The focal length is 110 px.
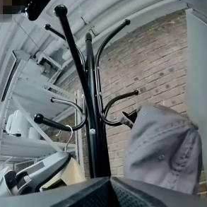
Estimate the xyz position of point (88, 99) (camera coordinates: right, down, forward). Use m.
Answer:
(-0.038, -0.009, 0.264)

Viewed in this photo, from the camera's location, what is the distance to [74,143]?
101.6cm

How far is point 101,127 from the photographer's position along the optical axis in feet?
0.847

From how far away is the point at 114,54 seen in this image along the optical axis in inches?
45.40

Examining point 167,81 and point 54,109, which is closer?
point 167,81

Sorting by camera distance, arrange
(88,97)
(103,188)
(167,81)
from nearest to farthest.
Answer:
(103,188) < (88,97) < (167,81)

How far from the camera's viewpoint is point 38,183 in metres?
0.113

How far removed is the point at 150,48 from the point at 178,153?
1.014 m

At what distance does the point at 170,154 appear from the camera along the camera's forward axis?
4.41 inches

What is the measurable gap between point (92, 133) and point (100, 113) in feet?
0.177

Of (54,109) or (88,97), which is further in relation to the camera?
(54,109)

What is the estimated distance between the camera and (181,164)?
102 millimetres

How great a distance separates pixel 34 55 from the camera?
5.229 ft

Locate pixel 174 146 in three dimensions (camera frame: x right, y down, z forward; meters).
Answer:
(0.091, 0.051, 0.111)

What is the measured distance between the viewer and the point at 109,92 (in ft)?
3.214

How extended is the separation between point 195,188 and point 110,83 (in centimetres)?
97.8

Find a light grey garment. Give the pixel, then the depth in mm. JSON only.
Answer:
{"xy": [164, 147], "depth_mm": 114}

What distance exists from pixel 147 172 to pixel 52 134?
1508mm
